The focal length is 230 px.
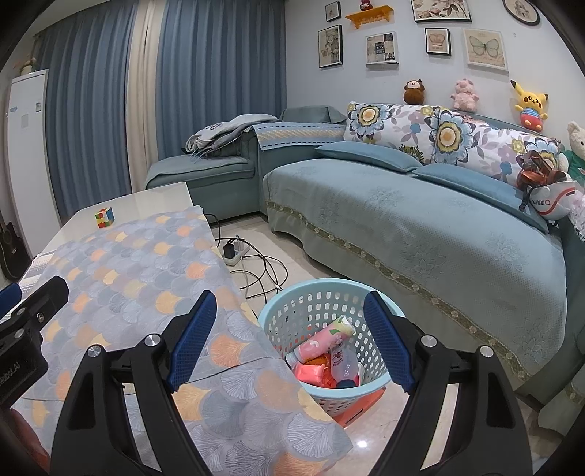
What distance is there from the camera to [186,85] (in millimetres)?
1695

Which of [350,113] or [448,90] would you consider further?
[350,113]

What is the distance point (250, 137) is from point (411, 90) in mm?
1140

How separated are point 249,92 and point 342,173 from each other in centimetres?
187.0

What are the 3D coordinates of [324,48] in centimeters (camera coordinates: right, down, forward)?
(31.3, -180.6, 157.6)

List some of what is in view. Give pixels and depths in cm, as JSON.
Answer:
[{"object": "sofa", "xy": [421, 227], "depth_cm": 57.4}, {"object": "basket", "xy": [293, 304], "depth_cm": 45.3}, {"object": "power strip", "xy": [238, 255], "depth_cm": 111.8}, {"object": "pink tube", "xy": [322, 341], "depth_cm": 44.8}, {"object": "small bottle", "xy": [342, 363], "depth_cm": 40.6}]

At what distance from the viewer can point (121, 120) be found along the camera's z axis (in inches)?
57.63

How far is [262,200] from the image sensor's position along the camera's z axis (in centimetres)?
147.9

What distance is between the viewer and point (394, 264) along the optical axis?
68.0cm

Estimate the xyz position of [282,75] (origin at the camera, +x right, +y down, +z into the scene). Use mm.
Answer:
(-119, -1926, 2174)

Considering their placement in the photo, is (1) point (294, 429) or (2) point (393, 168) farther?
(2) point (393, 168)

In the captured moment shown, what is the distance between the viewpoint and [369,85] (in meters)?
1.408

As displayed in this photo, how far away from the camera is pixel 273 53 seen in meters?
1.989

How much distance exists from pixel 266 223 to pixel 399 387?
4.060ft

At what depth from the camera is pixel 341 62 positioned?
4.968ft

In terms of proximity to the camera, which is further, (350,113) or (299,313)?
(350,113)

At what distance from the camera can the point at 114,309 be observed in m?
0.277

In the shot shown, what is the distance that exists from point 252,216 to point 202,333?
1.543m
